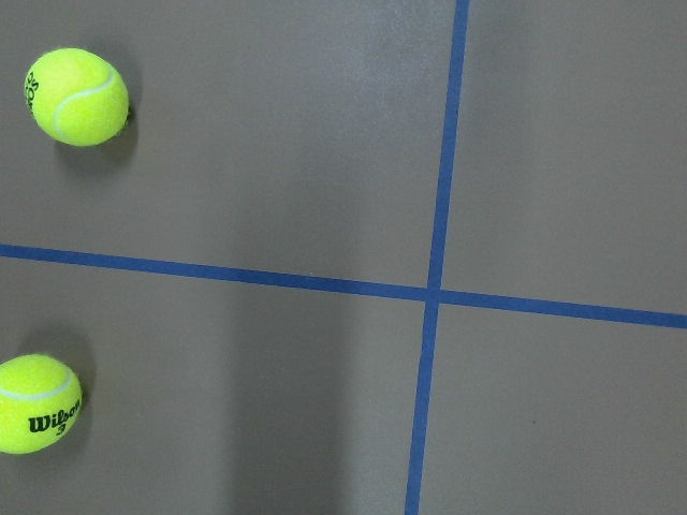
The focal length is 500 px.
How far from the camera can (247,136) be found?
1.276 ft

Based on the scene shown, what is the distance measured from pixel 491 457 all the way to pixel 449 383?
6.2 cm

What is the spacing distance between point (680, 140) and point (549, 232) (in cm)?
11.7

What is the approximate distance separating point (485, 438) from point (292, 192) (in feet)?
0.773

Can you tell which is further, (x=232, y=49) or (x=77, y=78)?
(x=232, y=49)

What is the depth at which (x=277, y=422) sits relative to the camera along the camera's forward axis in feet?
1.246

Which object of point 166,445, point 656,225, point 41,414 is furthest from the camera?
point 166,445

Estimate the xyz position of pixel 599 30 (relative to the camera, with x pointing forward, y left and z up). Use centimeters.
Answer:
(37.0, -19.2, 16.9)

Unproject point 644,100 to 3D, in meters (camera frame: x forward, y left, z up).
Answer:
(0.366, -0.223, 0.115)

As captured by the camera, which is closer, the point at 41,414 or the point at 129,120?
the point at 41,414

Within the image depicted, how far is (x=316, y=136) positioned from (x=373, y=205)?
70mm

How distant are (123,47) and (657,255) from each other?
44.2 centimetres

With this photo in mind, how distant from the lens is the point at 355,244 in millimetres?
380

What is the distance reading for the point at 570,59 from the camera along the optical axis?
0.371 metres

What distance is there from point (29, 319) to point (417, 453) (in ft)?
1.063

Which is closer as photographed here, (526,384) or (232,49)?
(526,384)

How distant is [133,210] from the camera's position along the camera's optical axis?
39.4 centimetres

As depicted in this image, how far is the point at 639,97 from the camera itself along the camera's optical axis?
0.366 metres

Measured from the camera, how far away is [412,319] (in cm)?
37.4

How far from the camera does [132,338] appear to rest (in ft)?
1.282

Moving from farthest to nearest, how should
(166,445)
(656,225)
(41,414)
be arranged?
(166,445) > (656,225) > (41,414)

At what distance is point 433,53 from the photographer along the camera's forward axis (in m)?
0.380

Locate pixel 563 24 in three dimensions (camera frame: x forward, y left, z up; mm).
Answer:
(373, -165, 175)
